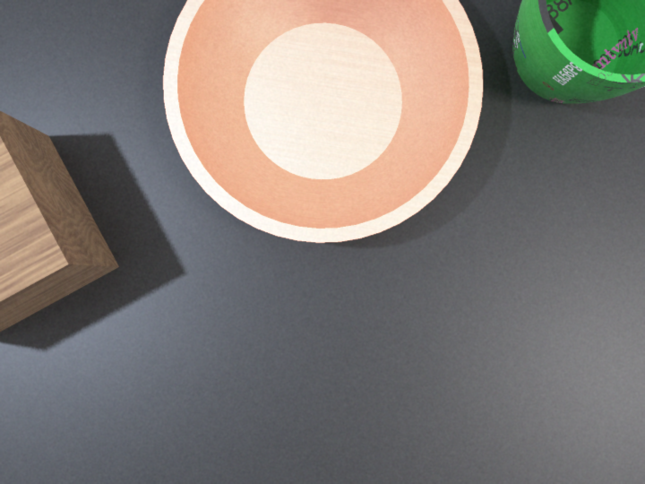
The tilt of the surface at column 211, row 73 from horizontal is 51°.
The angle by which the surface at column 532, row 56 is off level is 85°.
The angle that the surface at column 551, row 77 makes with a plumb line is 5°.
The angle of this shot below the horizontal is 87°.
